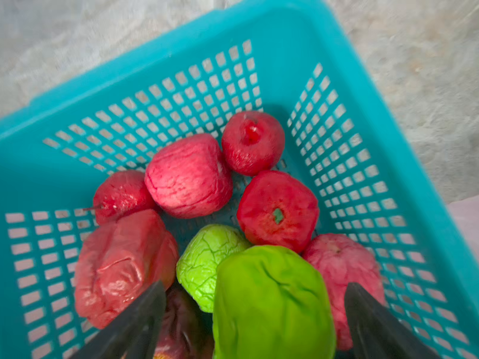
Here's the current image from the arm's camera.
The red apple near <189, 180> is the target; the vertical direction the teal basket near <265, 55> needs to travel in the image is down.
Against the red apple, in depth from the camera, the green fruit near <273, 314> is closer.
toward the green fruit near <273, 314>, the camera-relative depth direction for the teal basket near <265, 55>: closer
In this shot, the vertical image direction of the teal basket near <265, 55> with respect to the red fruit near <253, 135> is up.
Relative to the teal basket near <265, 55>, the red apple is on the left in the image.
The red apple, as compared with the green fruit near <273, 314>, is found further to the left in the image.
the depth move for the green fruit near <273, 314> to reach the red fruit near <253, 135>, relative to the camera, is farther
